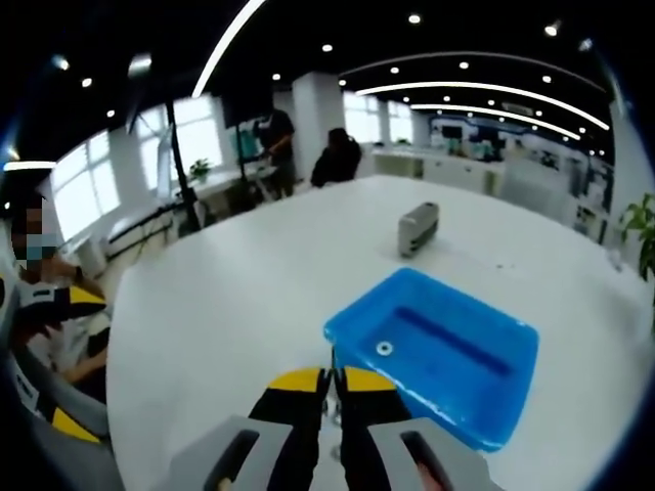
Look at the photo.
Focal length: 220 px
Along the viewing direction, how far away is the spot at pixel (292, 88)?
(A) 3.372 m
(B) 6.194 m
(A) 3.372 m

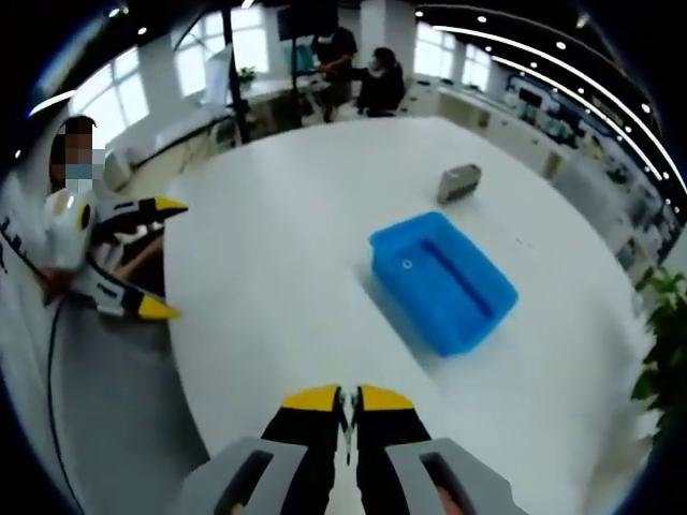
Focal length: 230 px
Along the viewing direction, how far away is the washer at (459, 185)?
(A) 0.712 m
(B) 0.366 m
(B) 0.366 m

